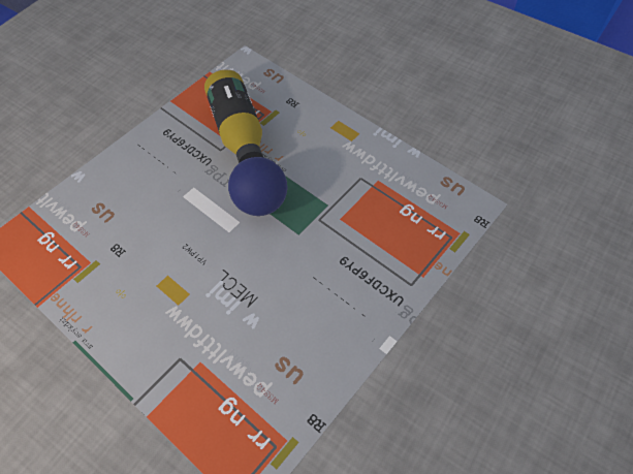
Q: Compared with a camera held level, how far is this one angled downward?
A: 59°
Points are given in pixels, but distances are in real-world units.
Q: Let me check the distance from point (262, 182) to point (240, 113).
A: 4.6 inches
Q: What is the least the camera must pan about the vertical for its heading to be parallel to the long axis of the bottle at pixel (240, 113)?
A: 17°
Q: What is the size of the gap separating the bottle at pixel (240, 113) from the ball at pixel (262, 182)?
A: 0.5 inches
